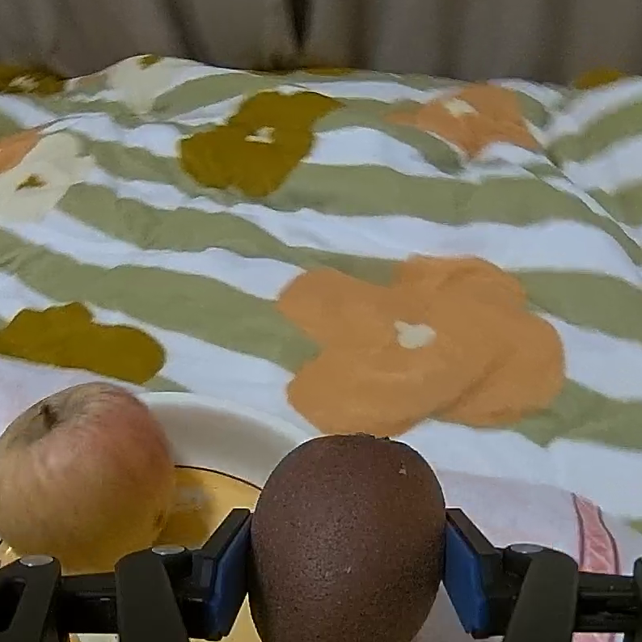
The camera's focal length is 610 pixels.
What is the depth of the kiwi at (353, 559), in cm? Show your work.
Physical span ≈ 4.0 cm
Opposite edges: (254, 556), (441, 562)
Span in the image = sqrt((441 - 254)^2 + (562 - 556)^2) = 187 px
Distance from the camera = focal length * physical span / span in the image = 610 * 4.0 / 187 = 13.0 cm
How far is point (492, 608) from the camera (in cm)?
9.6
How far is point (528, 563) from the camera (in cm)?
9.6
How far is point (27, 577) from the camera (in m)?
0.082
